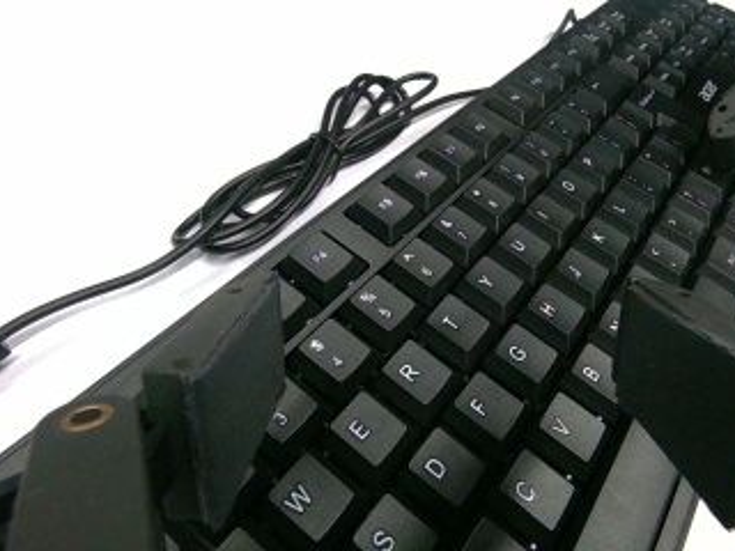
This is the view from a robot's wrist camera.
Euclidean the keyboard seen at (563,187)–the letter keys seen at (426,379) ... 9 centimeters
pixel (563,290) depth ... 15 centimeters
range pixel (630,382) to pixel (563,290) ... 6 centimeters
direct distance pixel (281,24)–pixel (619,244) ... 20 centimeters
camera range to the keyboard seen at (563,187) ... 17 centimeters
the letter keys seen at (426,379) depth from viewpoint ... 12 centimeters
